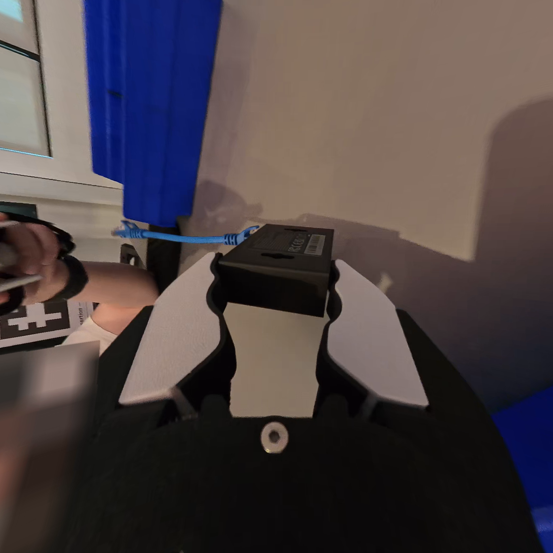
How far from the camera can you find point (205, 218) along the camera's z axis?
1.175ft

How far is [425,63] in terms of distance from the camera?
146 mm

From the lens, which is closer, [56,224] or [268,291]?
[268,291]

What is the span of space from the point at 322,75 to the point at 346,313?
21.3 cm

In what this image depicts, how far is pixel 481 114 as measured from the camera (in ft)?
0.43

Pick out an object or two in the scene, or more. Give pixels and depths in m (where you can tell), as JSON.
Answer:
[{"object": "black switch", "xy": [278, 260], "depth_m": 0.114}, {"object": "blue cord", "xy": [191, 238]}]

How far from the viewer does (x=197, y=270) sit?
10.8cm

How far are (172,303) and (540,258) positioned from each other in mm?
182

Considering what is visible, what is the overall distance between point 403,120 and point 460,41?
0.140 feet

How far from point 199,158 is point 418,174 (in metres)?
0.31

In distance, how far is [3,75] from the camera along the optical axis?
5.681 feet

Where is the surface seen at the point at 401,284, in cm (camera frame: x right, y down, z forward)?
(9.2, 0.6, 17.0)

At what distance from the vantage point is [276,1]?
0.719 feet

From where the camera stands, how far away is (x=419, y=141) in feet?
0.50

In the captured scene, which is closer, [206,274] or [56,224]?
[206,274]

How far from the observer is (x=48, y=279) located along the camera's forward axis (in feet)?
0.82

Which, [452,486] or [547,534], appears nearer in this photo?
[452,486]

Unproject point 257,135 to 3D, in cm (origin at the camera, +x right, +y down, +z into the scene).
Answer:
(-2.2, -15.6, 25.8)
